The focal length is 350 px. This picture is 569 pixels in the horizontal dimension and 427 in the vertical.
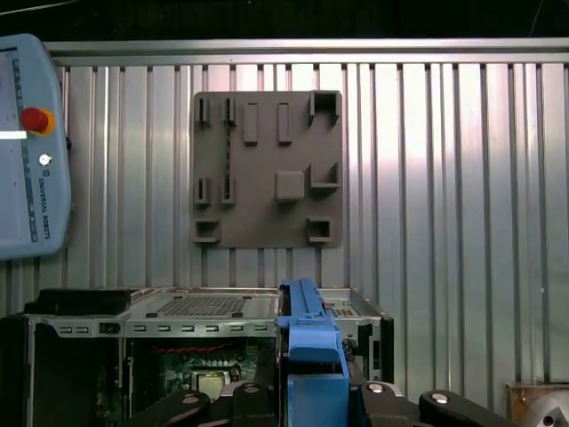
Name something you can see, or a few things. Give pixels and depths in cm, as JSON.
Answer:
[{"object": "teach pendant", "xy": [31, 151], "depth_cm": 45.4}]

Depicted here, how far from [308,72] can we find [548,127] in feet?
1.16

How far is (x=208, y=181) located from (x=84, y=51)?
26.4cm

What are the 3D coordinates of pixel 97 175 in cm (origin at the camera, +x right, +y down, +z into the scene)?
(-26.2, -6.0, 49.3)

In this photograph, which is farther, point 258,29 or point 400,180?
point 258,29

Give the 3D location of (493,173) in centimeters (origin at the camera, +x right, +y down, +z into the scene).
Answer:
(29.8, -6.4, 49.5)

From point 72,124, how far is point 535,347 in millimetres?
724

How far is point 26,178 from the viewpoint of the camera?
456 mm

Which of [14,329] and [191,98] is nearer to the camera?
[14,329]

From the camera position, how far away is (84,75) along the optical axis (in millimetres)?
498

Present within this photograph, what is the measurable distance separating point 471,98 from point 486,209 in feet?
0.52

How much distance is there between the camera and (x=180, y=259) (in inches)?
19.22

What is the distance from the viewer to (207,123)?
47.4 cm

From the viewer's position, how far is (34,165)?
0.45m

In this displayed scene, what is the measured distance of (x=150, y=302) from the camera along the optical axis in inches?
15.37

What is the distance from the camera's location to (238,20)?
132.0 cm

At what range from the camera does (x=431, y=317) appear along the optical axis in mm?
490

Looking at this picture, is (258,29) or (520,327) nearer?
(520,327)
